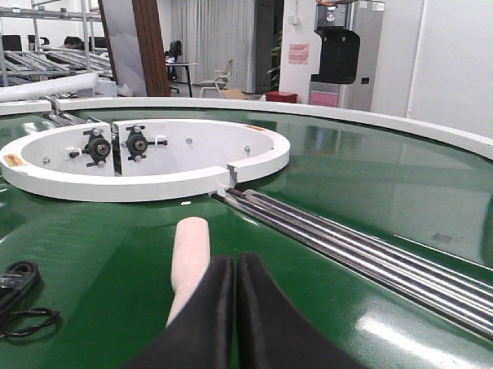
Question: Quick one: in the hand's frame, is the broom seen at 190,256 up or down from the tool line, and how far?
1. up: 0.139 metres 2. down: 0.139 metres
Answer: 2

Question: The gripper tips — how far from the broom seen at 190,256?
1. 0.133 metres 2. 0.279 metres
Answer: 2

